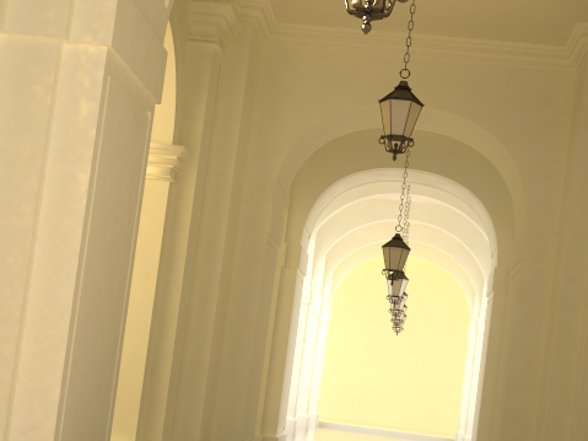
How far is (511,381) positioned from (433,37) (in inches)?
195

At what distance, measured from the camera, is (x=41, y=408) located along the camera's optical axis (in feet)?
22.5

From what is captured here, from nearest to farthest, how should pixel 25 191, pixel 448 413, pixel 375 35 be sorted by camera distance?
pixel 25 191, pixel 375 35, pixel 448 413

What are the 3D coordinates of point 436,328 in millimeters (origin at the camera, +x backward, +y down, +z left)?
(-41460, 4189, -5492)

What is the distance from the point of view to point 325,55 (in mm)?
15866

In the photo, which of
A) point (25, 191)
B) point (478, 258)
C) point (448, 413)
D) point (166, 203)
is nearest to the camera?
point (25, 191)

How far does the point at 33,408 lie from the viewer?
270 inches

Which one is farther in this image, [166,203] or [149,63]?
[166,203]

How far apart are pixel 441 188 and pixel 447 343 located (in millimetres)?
21101

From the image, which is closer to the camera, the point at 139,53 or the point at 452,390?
the point at 139,53

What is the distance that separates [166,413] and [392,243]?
5.93 meters

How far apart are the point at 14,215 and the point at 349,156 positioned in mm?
13580

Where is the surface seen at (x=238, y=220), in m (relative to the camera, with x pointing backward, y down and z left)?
(-15.53, 0.01, 0.80)

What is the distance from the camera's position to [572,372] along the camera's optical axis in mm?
13838

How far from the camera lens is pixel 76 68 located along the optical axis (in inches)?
283

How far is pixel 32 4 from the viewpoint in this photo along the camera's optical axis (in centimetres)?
715

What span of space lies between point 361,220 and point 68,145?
878 inches

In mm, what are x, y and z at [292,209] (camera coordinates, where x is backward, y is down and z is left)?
(-20155, -191, 26)

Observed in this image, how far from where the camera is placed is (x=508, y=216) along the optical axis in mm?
19728

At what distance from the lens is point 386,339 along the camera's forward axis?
136ft

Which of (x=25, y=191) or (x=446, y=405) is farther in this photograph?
(x=446, y=405)

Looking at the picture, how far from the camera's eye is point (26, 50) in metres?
7.14

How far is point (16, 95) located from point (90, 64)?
0.52 meters
